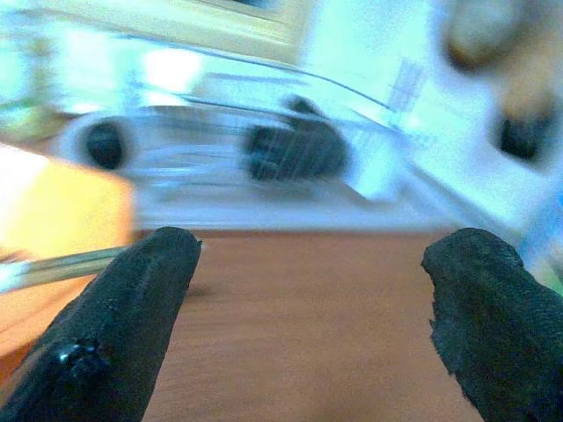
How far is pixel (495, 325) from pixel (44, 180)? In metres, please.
Measured point to point, pixel (495, 325) and pixel (44, 180) are 0.289 metres apart.
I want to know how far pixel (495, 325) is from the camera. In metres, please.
In camera coordinates, pixel (495, 325) has a depth of 0.069 metres.
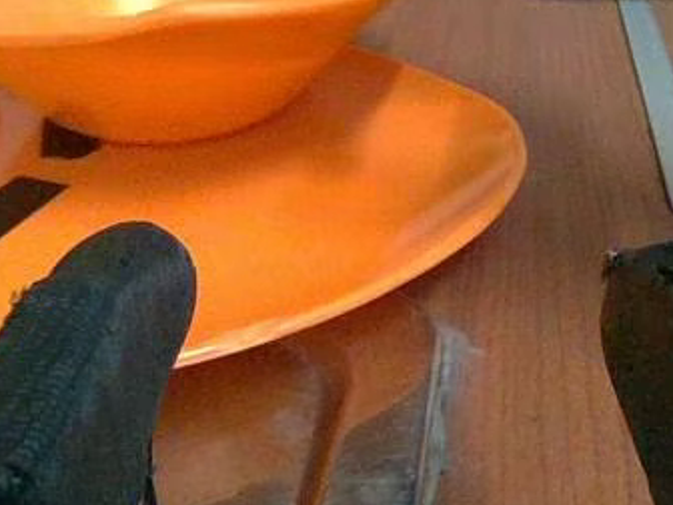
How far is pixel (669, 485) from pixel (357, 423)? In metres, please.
Measured point to point, pixel (669, 485) and pixel (357, 423) are 0.087 metres apart.
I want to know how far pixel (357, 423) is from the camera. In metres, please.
In camera coordinates, pixel (357, 423) has a depth of 0.167 metres.
